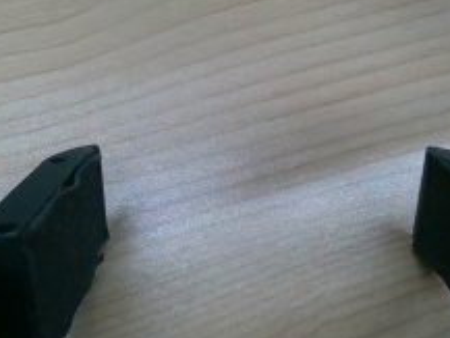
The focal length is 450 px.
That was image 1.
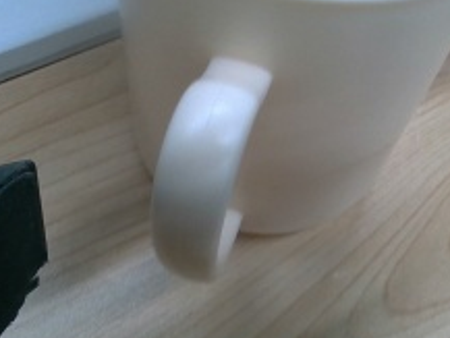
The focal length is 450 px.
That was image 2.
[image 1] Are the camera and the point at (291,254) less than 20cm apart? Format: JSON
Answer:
{"result": true}
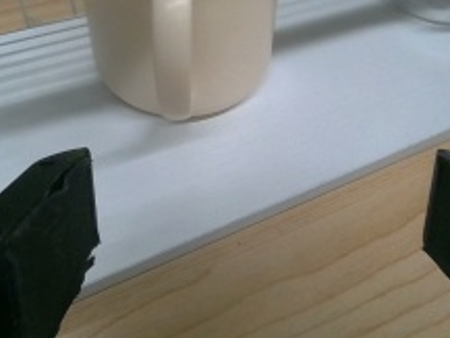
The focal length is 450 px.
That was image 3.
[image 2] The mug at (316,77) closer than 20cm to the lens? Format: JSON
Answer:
{"result": true}
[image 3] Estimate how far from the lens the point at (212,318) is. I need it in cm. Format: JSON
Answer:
{"result_cm": 16.8}
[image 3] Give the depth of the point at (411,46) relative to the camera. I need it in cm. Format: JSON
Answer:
{"result_cm": 24.7}
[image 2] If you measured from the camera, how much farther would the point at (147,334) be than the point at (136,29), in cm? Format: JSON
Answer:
{"result_cm": 3.4}
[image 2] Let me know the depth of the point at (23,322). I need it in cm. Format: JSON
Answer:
{"result_cm": 12.6}
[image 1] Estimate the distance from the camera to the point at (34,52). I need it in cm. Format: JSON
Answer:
{"result_cm": 12.9}
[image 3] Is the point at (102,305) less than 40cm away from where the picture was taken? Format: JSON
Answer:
{"result": true}
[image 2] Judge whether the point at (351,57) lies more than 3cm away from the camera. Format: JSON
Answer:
{"result": true}
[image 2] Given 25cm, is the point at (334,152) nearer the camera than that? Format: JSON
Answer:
{"result": true}
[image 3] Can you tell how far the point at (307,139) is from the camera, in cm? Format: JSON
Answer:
{"result_cm": 20.2}
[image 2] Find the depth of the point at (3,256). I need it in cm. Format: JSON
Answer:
{"result_cm": 7.5}
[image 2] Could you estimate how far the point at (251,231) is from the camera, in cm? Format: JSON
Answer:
{"result_cm": 13.8}
